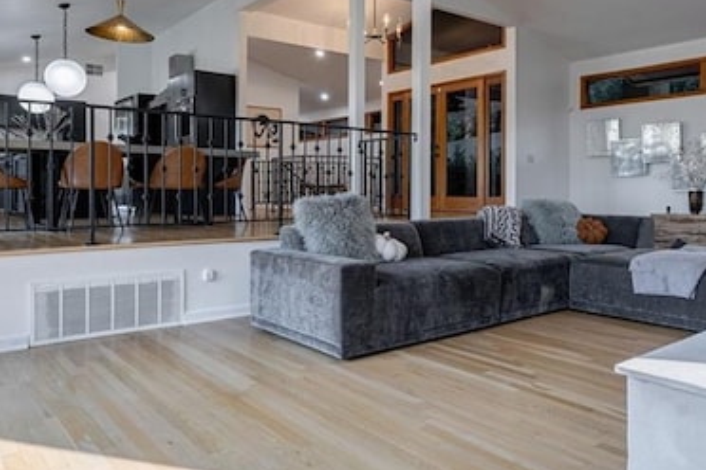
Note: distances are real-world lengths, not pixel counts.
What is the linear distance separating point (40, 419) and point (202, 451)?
2.68 feet

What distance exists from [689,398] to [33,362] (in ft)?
10.6

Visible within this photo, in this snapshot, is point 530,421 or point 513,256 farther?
point 513,256

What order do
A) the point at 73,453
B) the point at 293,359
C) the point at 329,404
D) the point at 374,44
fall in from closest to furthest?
the point at 73,453 < the point at 329,404 < the point at 293,359 < the point at 374,44

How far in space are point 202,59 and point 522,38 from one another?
4.72 m

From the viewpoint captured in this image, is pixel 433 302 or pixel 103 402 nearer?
pixel 103 402

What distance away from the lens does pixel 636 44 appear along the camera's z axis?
7566 millimetres

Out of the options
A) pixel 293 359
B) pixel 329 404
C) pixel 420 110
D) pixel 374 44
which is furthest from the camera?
pixel 374 44

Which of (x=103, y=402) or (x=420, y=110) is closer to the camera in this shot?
(x=103, y=402)

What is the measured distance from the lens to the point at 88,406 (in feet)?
8.97

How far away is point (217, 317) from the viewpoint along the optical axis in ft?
14.3

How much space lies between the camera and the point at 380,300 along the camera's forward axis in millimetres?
3430

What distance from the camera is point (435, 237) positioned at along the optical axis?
4579mm

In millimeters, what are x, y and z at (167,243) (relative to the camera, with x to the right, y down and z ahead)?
(-1238, 44, 4140)

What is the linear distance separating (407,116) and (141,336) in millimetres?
5947

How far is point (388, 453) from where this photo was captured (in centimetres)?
218

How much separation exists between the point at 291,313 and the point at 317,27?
651cm

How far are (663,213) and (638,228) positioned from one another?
106 inches

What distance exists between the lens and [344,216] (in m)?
3.68

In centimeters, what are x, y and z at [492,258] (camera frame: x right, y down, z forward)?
(103, 17, 424)

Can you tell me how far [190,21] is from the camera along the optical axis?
9243 millimetres

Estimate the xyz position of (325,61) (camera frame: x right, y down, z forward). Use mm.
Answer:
(-472, -3160, 10480)

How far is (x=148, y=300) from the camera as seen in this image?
4.10 meters
